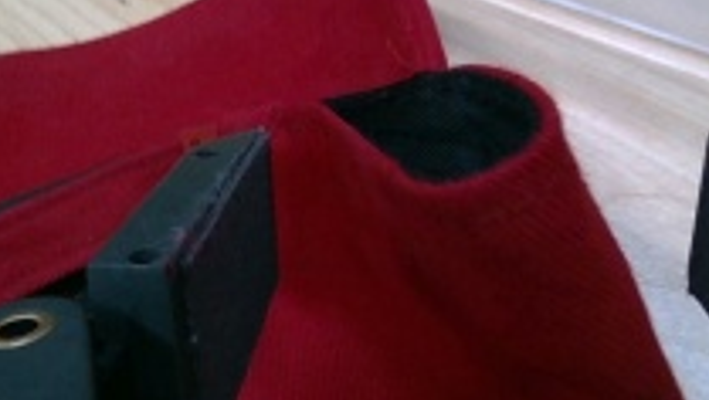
> For the log: distance between the point at 669,103 and the point at 629,184, in m? A rough figure will do.
0.03
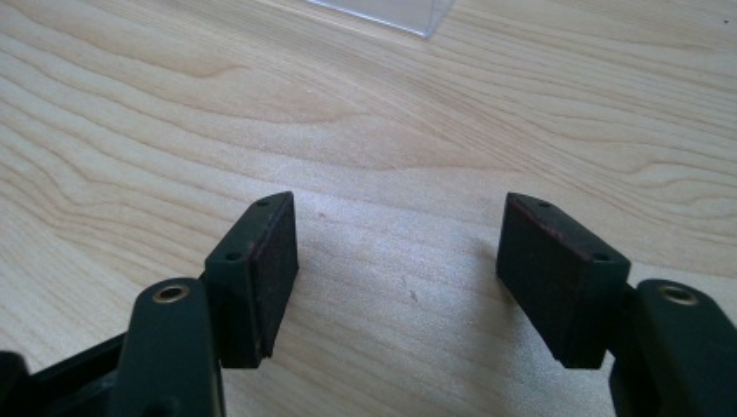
> For the log: distance between the point at 59,327 and the point at 409,56, in m? A rough figure will do.
0.14
